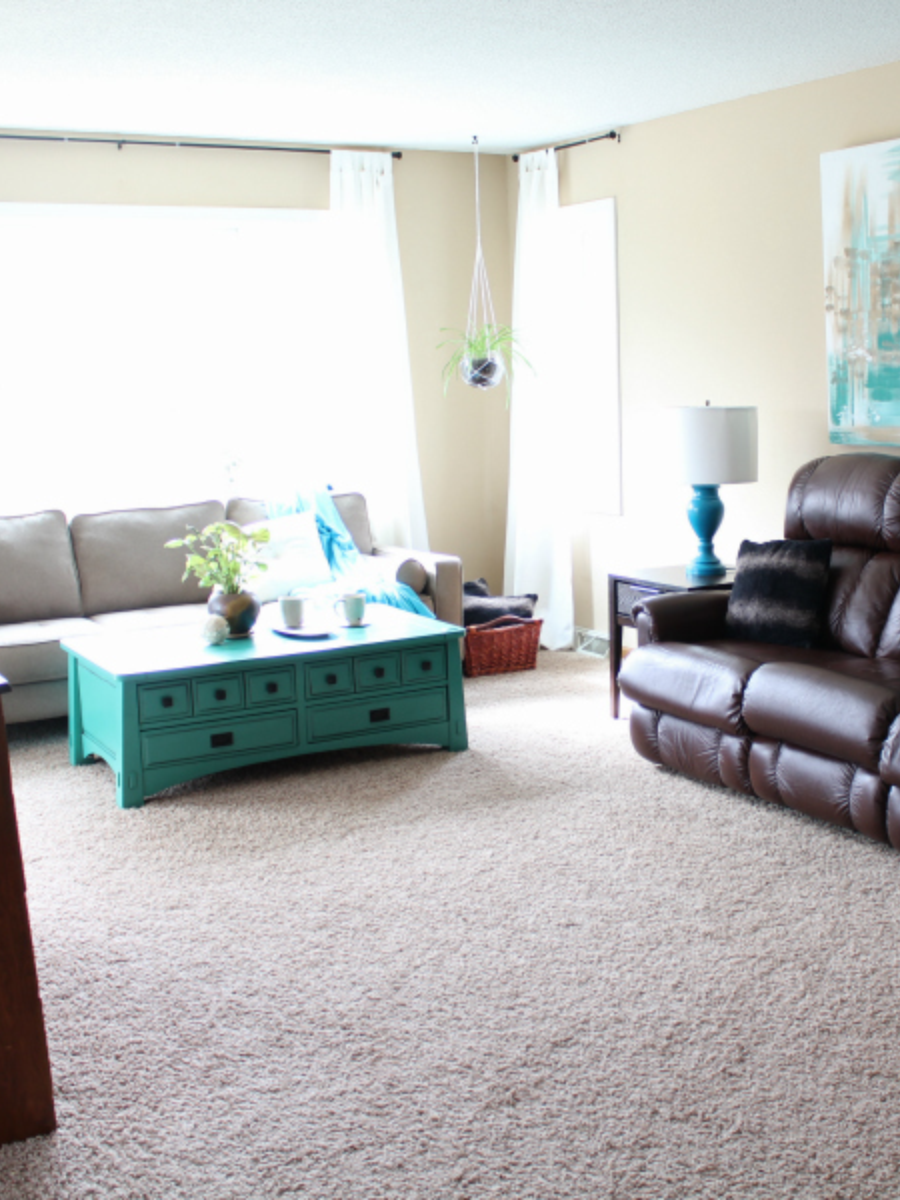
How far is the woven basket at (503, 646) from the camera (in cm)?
630.5
